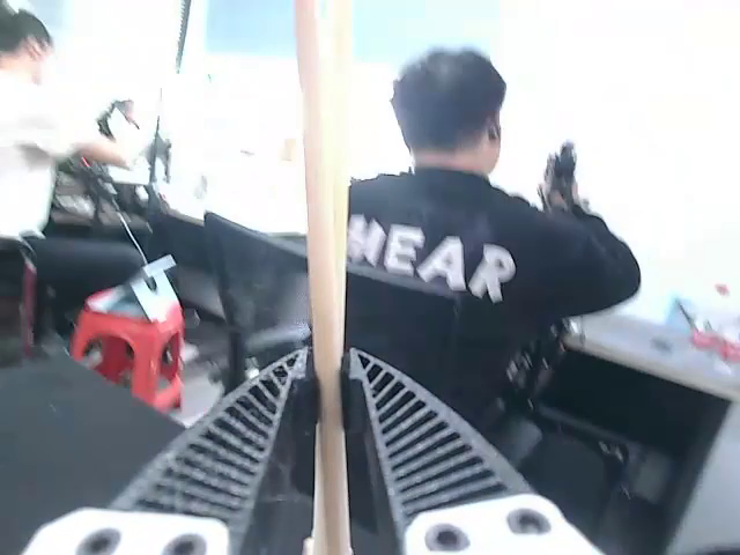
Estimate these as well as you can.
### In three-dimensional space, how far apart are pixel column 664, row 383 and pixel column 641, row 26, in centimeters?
Around 86.0 cm

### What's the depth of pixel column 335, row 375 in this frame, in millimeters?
Around 129 mm

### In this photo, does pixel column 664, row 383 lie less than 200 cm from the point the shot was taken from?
Yes

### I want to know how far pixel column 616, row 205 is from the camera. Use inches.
Around 54.8 in

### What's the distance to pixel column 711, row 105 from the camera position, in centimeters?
Around 125.7 cm

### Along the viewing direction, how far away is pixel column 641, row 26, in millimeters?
Around 1293 mm

